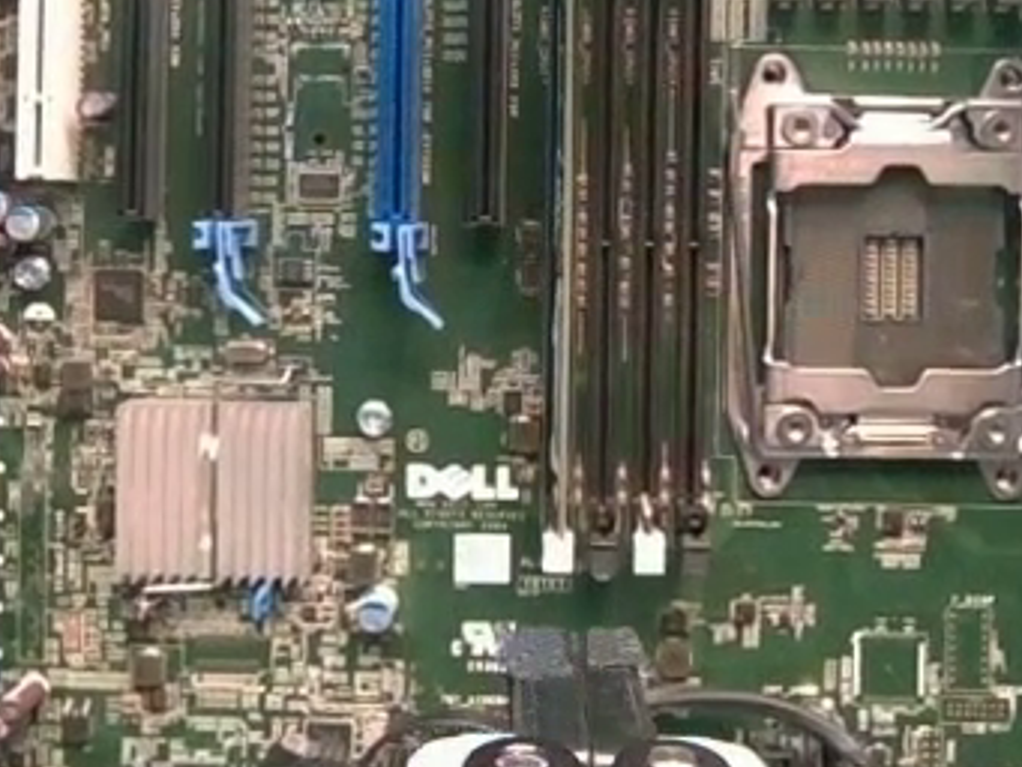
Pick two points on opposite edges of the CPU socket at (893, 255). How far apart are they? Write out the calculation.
True size ≈ 8.4 cm
Endpoints: (890, 460), (896, 101)
Size in the image = √((896 − 890)² + (460 − 101)²) = 359 px
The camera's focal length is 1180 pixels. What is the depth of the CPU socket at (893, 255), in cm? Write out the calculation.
Depth = focal length × true size ÷ size in the image = 1180 × 8.4 ÷ 359 = 27.6 cm
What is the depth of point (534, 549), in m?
0.28
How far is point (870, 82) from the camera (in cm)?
27.9
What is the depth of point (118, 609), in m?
0.28
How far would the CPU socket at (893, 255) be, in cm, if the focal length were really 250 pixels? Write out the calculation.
Depth = focal length × true size ÷ size in the image = 250 × 8.4 ÷ 359 = 5.8 cm
